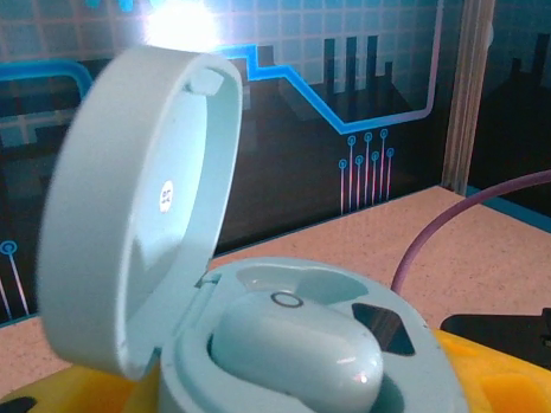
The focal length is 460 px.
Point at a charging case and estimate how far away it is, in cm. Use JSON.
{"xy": [152, 111], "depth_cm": 4.8}
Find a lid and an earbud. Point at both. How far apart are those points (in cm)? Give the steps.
Lid: pixel (135, 204), depth ≈ 4.6 cm
Earbud: pixel (283, 342), depth ≈ 5.5 cm
Gap across the image ≈ 2.2 cm
Depth gap = 5.5 - 4.6 = 0.9 cm
Total distance = √(gap across the image² + depth gap²) = √(2.2² + 0.9²) = 2.4 cm
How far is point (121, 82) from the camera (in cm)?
5.0
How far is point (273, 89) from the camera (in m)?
0.674
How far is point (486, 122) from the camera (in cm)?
87.7
